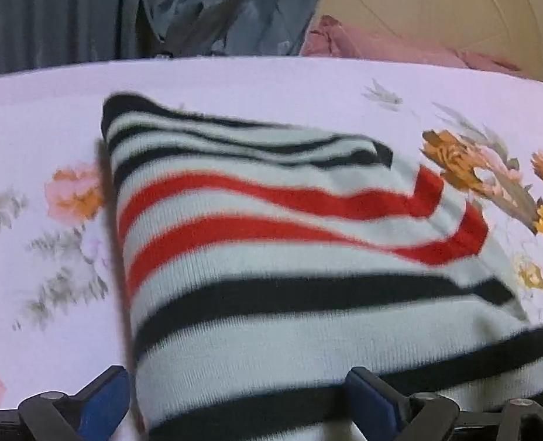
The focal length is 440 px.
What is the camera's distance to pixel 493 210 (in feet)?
1.178

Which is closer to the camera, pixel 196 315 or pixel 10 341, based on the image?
pixel 196 315

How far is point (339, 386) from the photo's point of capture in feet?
0.462

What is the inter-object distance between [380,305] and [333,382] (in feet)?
0.142

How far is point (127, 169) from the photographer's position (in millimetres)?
228

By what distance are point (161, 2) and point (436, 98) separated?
105.2cm

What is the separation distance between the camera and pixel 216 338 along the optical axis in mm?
149

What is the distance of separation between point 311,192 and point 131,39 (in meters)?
1.315

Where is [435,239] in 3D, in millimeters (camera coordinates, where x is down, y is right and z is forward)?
(9, 93, 237)

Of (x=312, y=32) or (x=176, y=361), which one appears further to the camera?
(x=312, y=32)

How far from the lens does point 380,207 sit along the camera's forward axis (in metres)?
0.242

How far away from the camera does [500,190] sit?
1.277 ft

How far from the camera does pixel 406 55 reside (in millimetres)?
1559

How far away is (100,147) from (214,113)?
110 mm

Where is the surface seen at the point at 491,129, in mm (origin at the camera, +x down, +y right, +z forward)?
(-119, 275, 492)

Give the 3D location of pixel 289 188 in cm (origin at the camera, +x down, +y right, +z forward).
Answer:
(-1.7, 0.9, 23.0)

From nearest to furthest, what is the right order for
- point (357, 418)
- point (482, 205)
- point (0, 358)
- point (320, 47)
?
point (357, 418) < point (0, 358) < point (482, 205) < point (320, 47)

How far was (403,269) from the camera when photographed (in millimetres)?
193

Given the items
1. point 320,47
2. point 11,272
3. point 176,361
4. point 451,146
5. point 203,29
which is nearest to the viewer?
point 176,361

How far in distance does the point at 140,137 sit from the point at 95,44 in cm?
126.4

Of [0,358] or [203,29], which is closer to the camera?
[0,358]

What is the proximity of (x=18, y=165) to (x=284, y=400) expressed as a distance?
0.261 m

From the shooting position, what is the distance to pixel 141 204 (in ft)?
0.669
